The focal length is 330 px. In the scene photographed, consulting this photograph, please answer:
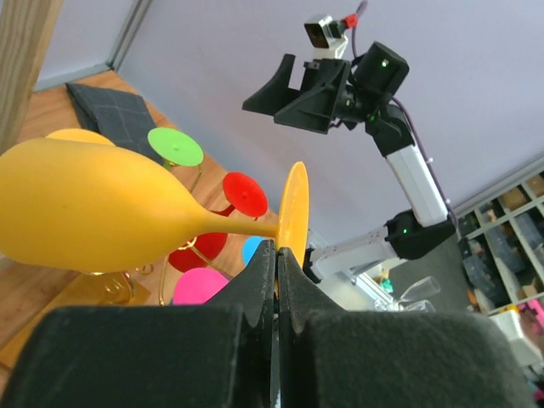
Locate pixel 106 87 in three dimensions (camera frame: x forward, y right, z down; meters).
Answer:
(0.891, -0.463, -0.325)

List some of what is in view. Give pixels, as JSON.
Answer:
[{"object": "yellow wine glass", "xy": [102, 204]}]

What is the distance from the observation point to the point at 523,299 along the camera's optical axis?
3689 mm

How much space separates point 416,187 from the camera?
606mm

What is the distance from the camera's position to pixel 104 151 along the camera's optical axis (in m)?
0.187

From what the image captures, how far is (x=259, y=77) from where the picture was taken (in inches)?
35.80

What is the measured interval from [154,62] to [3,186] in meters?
0.923

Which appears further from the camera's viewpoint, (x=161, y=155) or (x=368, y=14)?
(x=368, y=14)

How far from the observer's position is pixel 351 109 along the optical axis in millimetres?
533

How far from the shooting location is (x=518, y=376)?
0.101ft

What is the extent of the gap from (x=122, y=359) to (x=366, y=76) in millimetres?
554

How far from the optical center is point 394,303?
120.1 cm

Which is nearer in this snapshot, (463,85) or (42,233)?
(42,233)

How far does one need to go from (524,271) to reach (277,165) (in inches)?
167.02

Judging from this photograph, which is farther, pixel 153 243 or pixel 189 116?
pixel 189 116

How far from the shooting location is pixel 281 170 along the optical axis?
41.19 inches

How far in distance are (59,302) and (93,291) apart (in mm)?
52

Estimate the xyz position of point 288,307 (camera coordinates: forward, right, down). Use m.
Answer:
(0.077, 0.003, 0.023)
